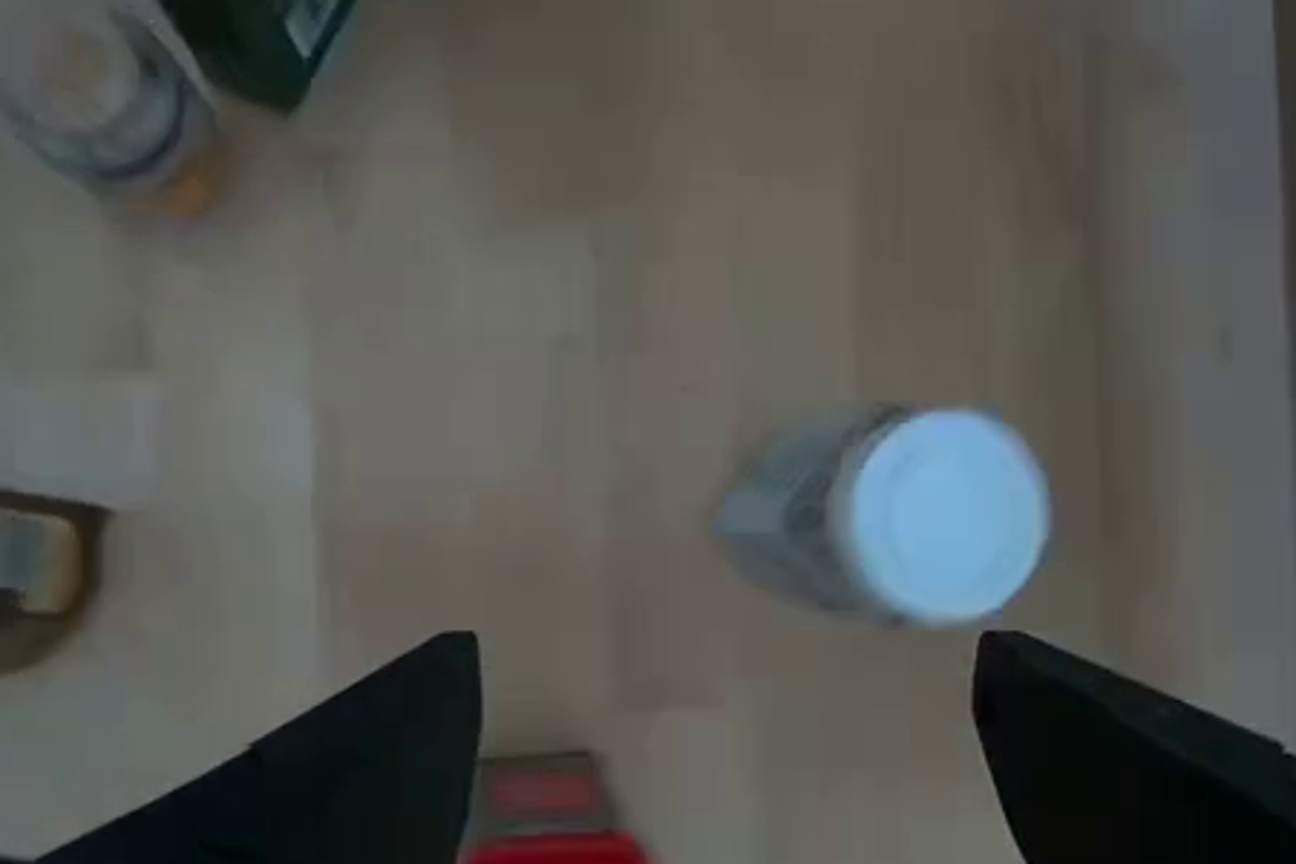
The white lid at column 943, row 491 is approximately 0.047 meters in width.
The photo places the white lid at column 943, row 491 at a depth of 0.200 meters.
